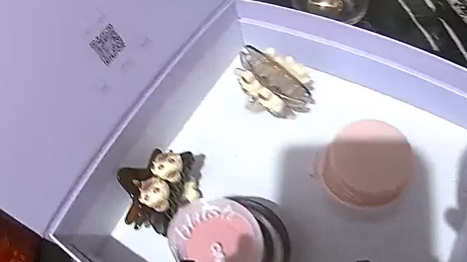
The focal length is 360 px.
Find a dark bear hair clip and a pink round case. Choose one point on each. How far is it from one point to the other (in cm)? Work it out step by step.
Dark bear hair clip: at (164, 186), depth ≈ 21.3 cm
Pink round case: at (367, 163), depth ≈ 21.1 cm
Difference across the image ≈ 12.3 cm
Depth difference = 21.3 - 21.1 = 0.2 cm
Straight-line distance = √(difference across the image² + depth difference²) = √(12.3² + 0.2²) = 12.3 cm
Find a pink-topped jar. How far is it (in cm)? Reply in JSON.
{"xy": [229, 248], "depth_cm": 19.0}
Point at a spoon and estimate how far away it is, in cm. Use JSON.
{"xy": [326, 2], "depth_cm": 29.5}
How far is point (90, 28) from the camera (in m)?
0.18
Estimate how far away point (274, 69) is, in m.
0.25
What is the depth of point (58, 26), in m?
0.16
